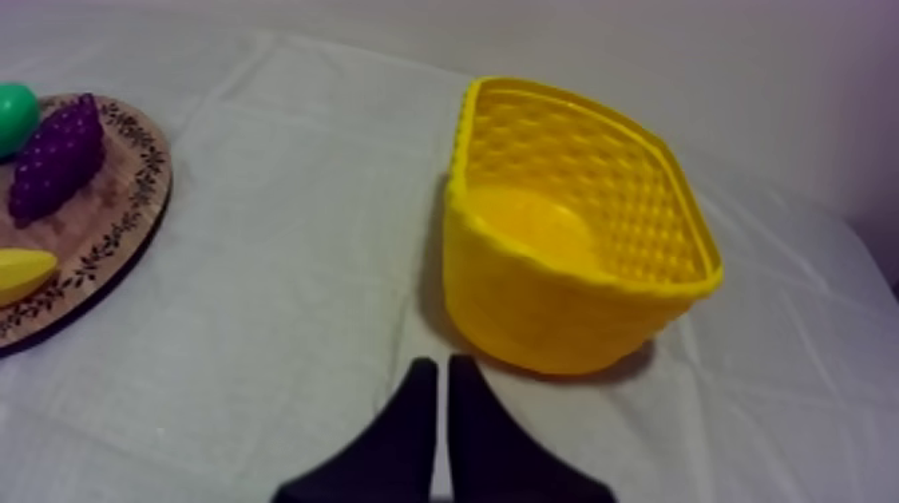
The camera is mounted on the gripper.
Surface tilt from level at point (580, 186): 77 degrees
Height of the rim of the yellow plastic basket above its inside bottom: 10.3 centimetres
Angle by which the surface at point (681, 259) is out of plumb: 12 degrees
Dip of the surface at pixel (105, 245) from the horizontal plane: 6 degrees
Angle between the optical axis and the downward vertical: 47 degrees
